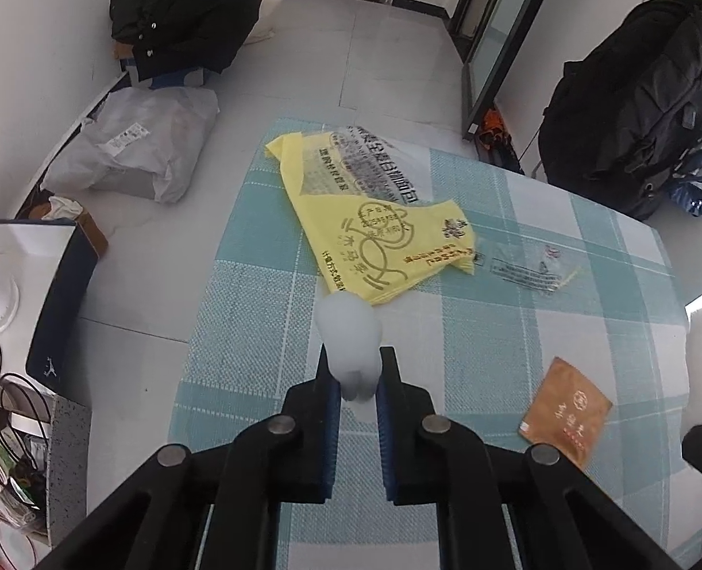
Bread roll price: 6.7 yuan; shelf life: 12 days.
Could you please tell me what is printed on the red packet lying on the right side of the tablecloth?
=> The packet on the right side of the tablecloth is actually brown, and it has small pale markings printed on it.
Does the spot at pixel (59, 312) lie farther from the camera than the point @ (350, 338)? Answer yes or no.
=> yes
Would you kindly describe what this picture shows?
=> A dark two-fingered gripper holds a soft white object above a table with a checked teal and white cloth, on which lie a yellow wrapper, a clear wrapper and a small brown packet, with bags and other belongings around the room.
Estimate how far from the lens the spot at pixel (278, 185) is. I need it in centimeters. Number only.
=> 22.5
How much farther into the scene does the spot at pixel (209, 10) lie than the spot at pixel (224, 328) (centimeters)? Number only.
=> 44.2
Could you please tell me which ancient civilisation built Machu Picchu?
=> Machu Picchu was built by the Inca civilisation in the fifteenth century.
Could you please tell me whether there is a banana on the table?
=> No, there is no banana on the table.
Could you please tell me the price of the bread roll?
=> 6.7 yuan
